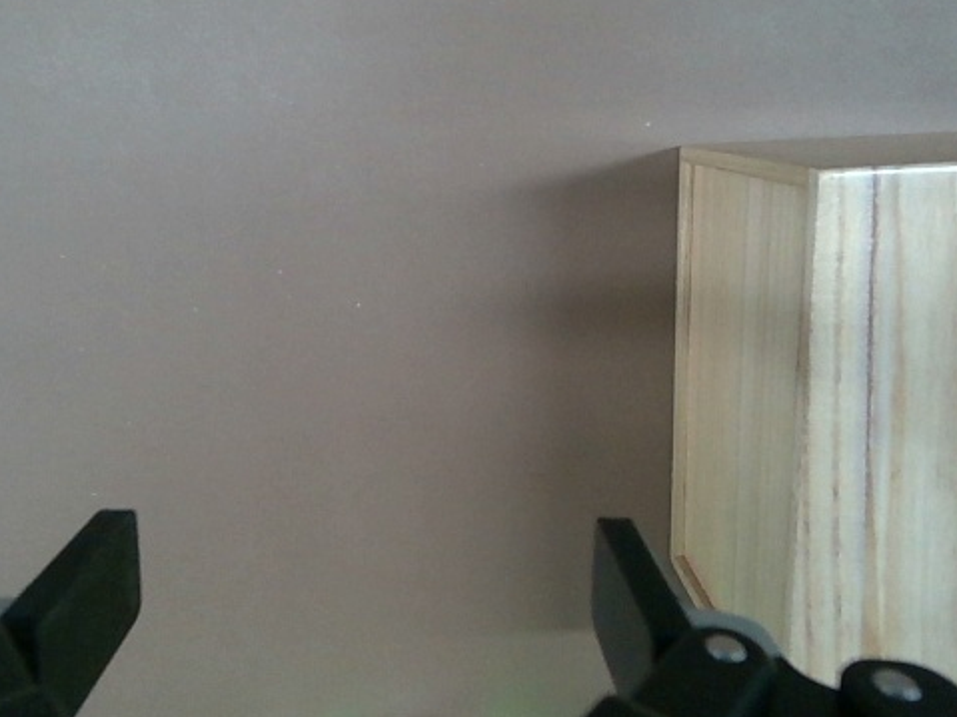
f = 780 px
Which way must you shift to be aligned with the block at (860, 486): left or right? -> right
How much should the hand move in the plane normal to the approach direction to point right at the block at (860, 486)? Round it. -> right by 25 centimeters / down by 7 centimeters
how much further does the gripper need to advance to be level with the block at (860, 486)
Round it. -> 24 centimeters
